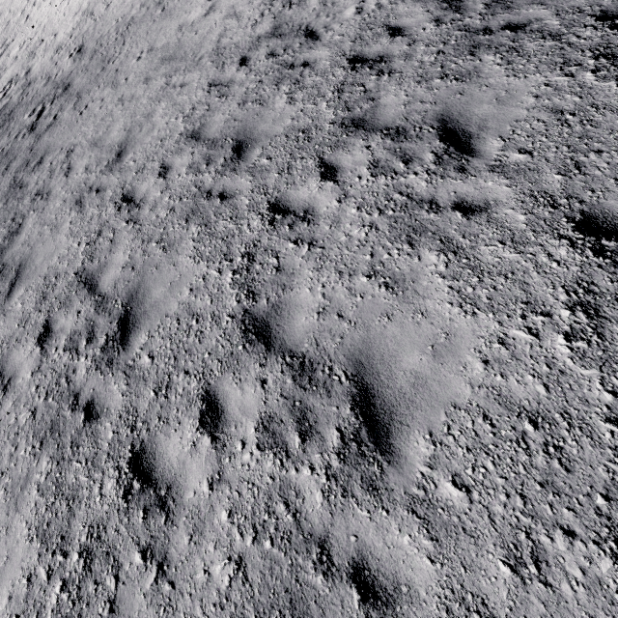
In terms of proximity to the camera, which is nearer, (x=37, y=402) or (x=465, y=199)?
(x=465, y=199)

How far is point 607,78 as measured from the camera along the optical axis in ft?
13.7

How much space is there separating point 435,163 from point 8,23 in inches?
1544

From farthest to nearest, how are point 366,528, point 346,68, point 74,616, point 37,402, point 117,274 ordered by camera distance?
point 346,68
point 117,274
point 37,402
point 74,616
point 366,528

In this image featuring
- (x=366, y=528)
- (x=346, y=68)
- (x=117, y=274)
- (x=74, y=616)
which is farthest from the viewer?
(x=346, y=68)

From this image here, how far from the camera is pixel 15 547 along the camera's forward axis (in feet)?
12.4

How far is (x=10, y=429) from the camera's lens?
4.76 m

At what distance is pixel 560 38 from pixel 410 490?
690 cm

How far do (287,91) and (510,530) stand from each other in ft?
27.0

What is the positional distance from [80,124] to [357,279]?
11970 mm

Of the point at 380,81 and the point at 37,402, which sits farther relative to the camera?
the point at 380,81

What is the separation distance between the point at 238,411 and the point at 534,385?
10.0ft

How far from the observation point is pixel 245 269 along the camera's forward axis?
4699 millimetres

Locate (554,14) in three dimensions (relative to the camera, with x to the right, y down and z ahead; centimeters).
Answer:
(408, -488, 512)

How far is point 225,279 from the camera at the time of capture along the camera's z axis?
474 centimetres

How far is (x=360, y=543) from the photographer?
8.84 ft

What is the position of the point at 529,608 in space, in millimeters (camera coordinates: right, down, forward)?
(1576, 2142, 2207)

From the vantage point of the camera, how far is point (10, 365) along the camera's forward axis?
18.1 ft

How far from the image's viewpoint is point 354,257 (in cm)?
415

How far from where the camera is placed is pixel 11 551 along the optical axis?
376 centimetres

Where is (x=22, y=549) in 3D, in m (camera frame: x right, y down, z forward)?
(-3.45, 2.90, 3.72)

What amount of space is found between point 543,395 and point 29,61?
27597mm

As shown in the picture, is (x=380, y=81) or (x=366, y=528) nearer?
(x=366, y=528)
